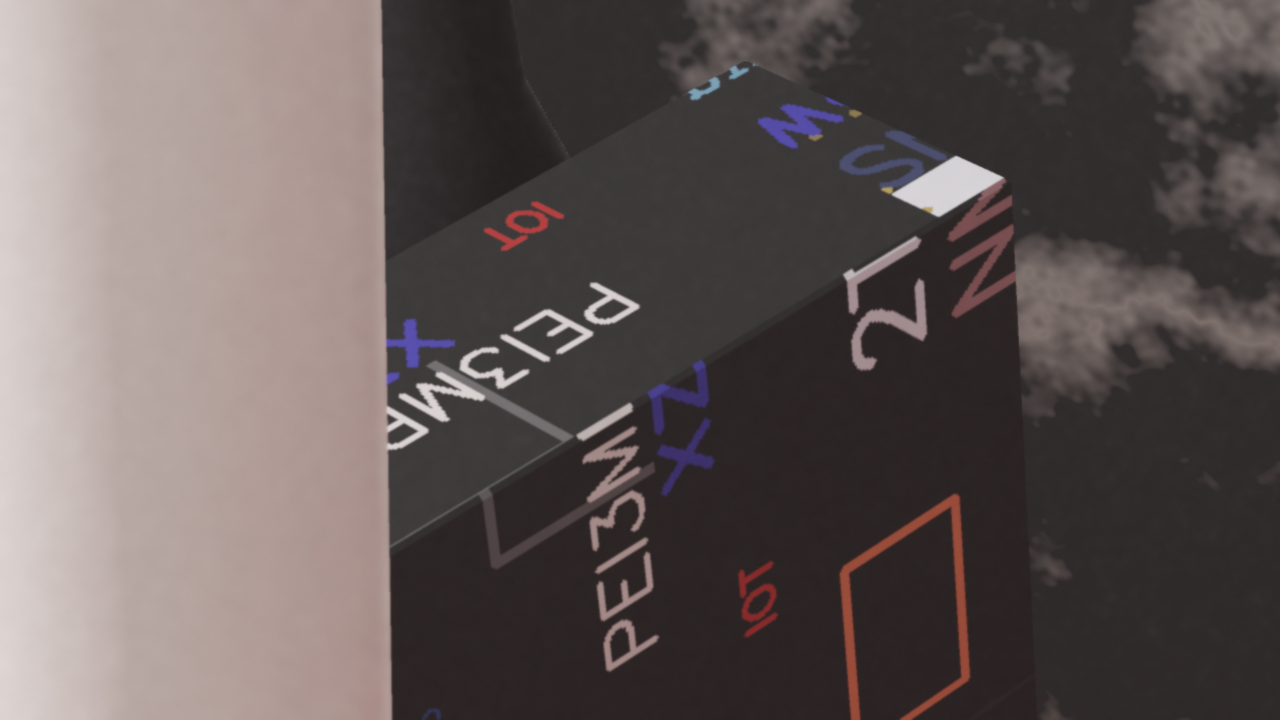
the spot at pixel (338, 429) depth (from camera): 48.7 cm
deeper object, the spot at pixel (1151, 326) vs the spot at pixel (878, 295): the spot at pixel (1151, 326)
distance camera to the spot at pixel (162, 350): 46.9 cm
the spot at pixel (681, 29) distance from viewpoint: 127.2 cm
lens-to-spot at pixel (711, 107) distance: 73.4 cm
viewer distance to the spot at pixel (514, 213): 71.3 cm
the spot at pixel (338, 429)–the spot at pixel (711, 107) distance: 25.6 cm
